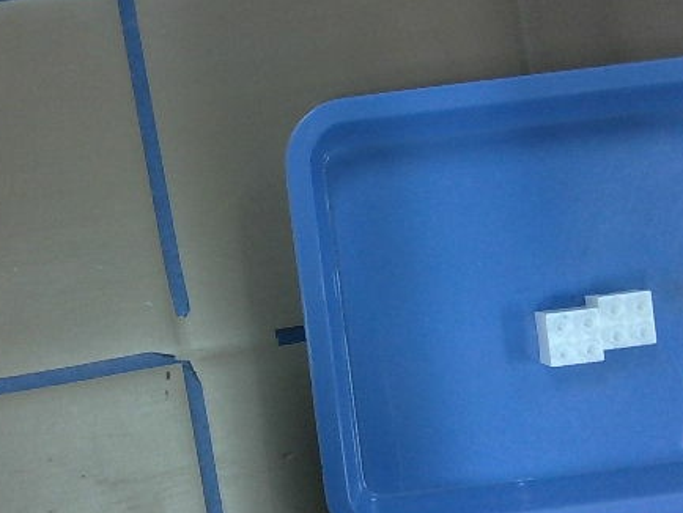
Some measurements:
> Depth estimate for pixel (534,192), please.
Pixel (534,192) has a depth from the camera of 46.3 cm.
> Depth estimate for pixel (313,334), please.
Pixel (313,334) has a depth from the camera of 42.0 cm.
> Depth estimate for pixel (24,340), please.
Pixel (24,340) has a depth from the camera of 44.0 cm.
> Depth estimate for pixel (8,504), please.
Pixel (8,504) has a depth from the camera of 43.9 cm.
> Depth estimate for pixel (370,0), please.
Pixel (370,0) has a depth from the camera of 45.7 cm.
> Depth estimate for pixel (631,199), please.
Pixel (631,199) has a depth from the camera of 46.7 cm.
